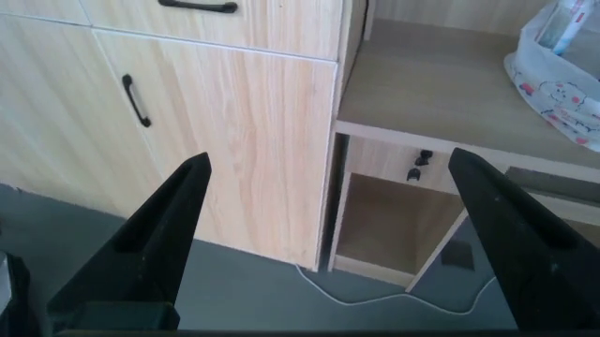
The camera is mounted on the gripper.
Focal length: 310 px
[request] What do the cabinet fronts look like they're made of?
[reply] Light wood or wood-look board
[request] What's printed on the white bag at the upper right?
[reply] Small cartoon-like designs with touches of pink
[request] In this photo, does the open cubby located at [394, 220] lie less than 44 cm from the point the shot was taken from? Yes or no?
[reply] No
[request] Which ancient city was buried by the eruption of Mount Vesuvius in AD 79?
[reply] Pompeii was buried by that eruption, along with nearby towns such as Herculaneum.
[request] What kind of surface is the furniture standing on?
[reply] A plain grey floor
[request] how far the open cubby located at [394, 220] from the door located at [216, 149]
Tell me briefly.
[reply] Just about 66.6 cm.
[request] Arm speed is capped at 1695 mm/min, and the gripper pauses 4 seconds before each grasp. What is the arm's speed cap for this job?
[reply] The arm's speed is capped at 1695 mm/min.
